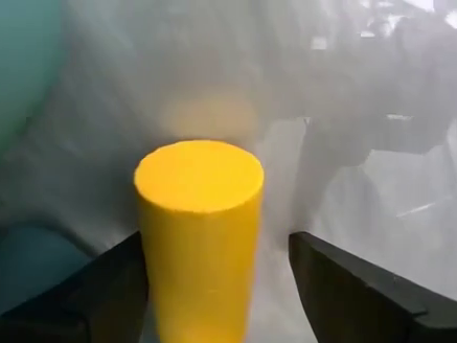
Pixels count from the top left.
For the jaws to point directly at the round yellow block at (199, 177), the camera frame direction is up.
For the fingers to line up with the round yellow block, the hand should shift 1 cm left.
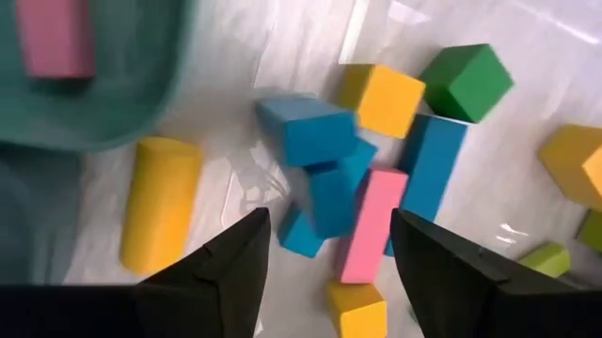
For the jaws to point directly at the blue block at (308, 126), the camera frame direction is up.
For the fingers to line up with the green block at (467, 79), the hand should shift 7 cm right.
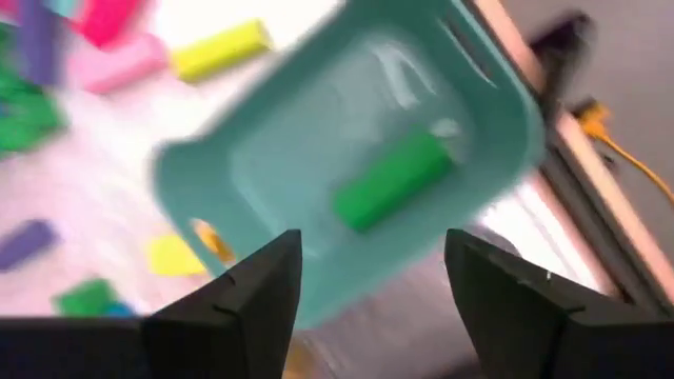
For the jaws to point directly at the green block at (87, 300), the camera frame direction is down.
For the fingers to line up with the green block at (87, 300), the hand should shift 25 cm left.
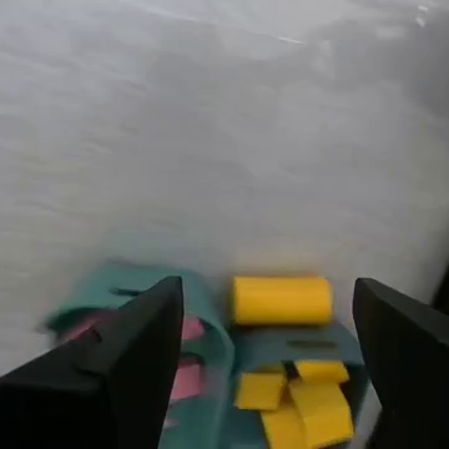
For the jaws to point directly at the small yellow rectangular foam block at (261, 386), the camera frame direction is down.
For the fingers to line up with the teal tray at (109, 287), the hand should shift 8 cm left.
